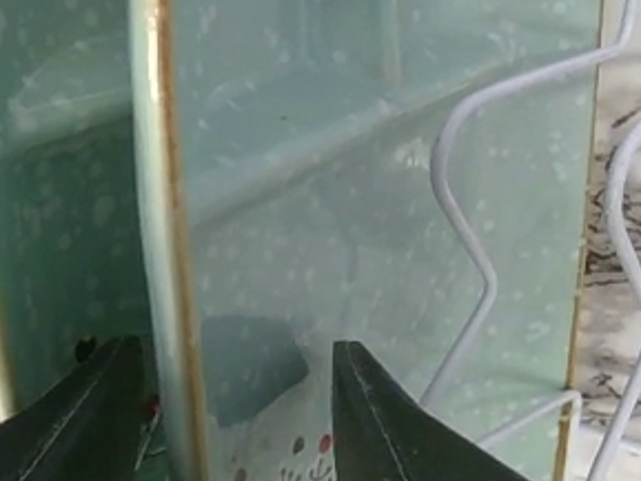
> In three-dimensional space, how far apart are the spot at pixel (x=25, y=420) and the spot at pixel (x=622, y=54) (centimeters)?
17.0 cm
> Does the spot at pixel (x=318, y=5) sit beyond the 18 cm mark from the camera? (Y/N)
N
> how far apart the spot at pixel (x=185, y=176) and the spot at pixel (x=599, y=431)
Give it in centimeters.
18.0 cm
